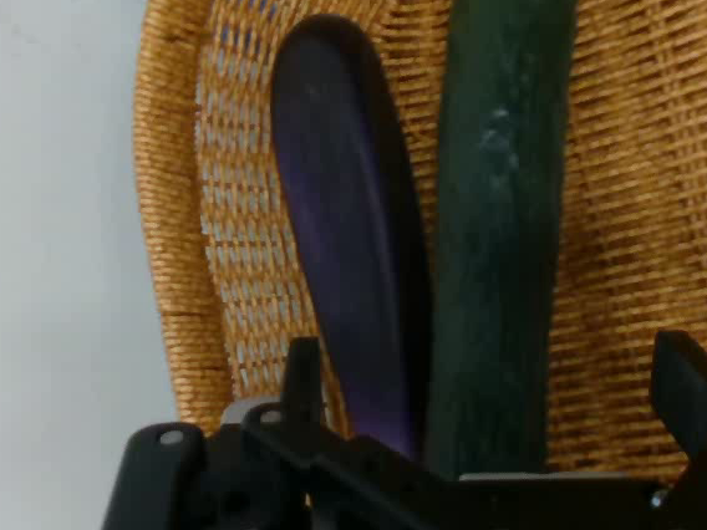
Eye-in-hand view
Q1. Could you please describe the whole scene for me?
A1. A long purple eggplant and a dark green cucumber lie side by side in a woven, golden-brown basket. The basket rests on a pale surface, and parts of a black gripper are visible along the bottom and right edges.

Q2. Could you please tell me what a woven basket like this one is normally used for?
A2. Holding or carrying things

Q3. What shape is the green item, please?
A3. Long and roughly cylindrical

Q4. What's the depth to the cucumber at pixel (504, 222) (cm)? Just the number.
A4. 22.1

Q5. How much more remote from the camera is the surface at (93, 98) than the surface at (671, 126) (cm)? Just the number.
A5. 14.0

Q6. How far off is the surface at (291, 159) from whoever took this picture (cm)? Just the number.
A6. 27.8

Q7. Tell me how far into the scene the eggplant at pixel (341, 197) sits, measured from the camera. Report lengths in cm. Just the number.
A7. 26.5

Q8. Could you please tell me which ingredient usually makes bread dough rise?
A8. Yeast

